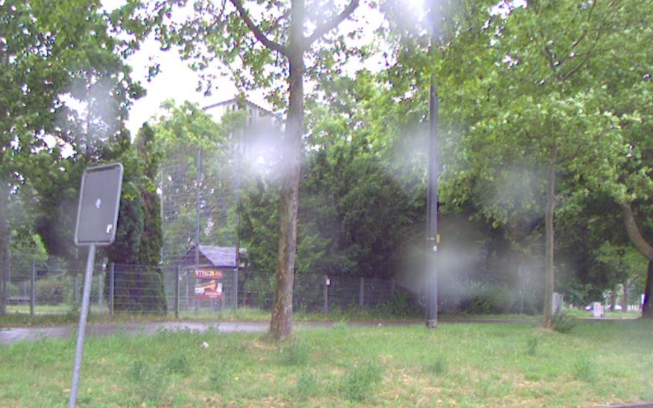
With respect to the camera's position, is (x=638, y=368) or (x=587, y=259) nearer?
(x=638, y=368)

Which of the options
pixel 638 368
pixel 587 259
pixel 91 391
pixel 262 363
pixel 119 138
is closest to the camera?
pixel 91 391

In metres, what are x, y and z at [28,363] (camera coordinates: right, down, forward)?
(-3.89, 2.00, 10.17)

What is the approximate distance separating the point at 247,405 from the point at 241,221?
20839 mm

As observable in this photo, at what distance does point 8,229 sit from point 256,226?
10707 millimetres

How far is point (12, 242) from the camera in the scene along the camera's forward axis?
2089cm

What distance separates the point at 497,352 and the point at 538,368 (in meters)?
1.69

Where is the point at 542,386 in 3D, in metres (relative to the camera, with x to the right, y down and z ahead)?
(3.24, 2.73, 13.27)

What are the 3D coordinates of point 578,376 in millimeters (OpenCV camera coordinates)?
(4216, 2867, 14879)

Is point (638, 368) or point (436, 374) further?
point (638, 368)

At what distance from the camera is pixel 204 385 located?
9.94 meters

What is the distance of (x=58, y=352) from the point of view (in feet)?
36.4

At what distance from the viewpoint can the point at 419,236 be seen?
33164mm

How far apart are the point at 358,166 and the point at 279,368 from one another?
1914 centimetres

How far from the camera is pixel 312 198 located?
97.1 ft

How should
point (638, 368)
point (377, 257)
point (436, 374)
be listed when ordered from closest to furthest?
point (436, 374)
point (638, 368)
point (377, 257)

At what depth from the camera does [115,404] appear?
26.5 feet

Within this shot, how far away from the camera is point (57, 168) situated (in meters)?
19.7

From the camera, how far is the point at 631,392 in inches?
538

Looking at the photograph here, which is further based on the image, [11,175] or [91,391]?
[11,175]

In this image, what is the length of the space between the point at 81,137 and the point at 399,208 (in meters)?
14.1

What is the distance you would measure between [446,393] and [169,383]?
14.1 feet

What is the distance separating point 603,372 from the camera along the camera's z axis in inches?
593
